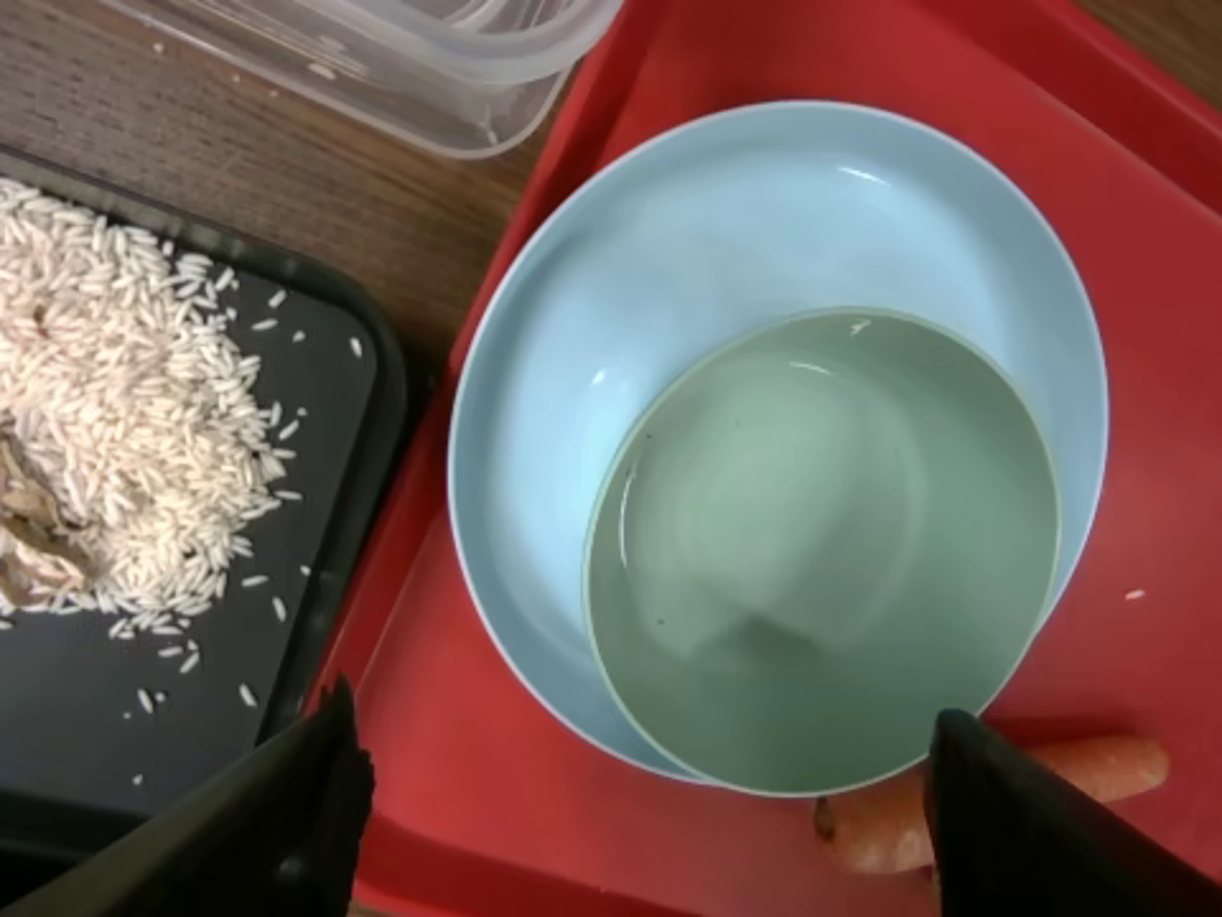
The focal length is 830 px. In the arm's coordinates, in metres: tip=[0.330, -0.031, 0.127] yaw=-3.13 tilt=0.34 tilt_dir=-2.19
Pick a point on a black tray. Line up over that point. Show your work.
Black tray: pixel (39, 801)
Where the gripper would land: (544, 495)
Gap right in the picture ≈ -0.133 m
Gap up in the picture ≈ -0.078 m
Picture right, in the arm's axes = (cos(yaw), sin(yaw)) = (cos(-3.13), sin(-3.13)) = (-1.000, -0.012)
Picture up, in the arm's axes = (-sin(yaw), cos(yaw)) = (0.012, -1.000)
Move = gap right × picture right + gap up × picture up = -0.133 × (-1.000, -0.012) + (-0.078) × (0.012, -1.000) = (0.132, 0.080) m
Goal = tip + move = (0.330, -0.031) + (0.132, 0.080) = (0.462, 0.049) m
Distance to move = √(0.132² + 0.080²) = 0.154 m
Lined up to begin with (within 0.02 m)? 0.154 ≥ 0.02, so no
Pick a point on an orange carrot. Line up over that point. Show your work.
Orange carrot: pixel (869, 818)
Where the gripper would land: (544, 495)
Gap right in the picture ≈ 0.089 m
Gap up in the picture ≈ -0.091 m
Picture right, in the arm's axes = (cos(yaw), sin(yaw)) = (cos(-3.13), sin(-3.13)) = (-1.000, -0.012)
Picture up, in the arm's axes = (-sin(yaw), cos(yaw)) = (0.012, -1.000)
Move = gap right × picture right + gap up × picture up = 0.089 × (-1.000, -0.012) + (-0.091) × (0.012, -1.000) = (-0.090, 0.090) m
Goal = tip + move = (0.330, -0.031) + (-0.090, 0.090) = (0.240, 0.059) m
Distance to move = √((-0.090)² + 0.090²) = 0.127 m
Lined up to begin with (within 0.02 m)? 0.127 ≥ 0.02, so no
